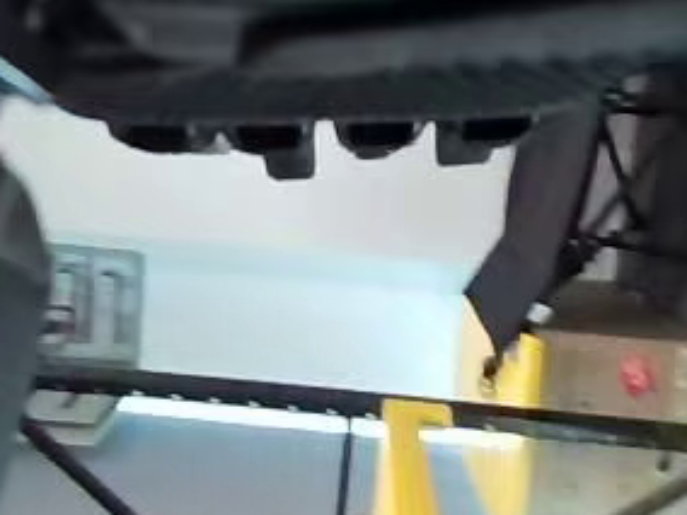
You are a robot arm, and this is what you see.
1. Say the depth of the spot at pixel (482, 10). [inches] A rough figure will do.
about 2 inches
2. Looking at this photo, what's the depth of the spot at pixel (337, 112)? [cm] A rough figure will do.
about 8 centimetres
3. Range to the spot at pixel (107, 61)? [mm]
about 61 millimetres
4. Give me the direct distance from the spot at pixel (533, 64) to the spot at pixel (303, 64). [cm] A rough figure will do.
about 2 centimetres
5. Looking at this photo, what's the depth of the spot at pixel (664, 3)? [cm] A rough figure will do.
about 6 centimetres
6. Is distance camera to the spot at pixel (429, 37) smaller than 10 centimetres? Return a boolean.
true
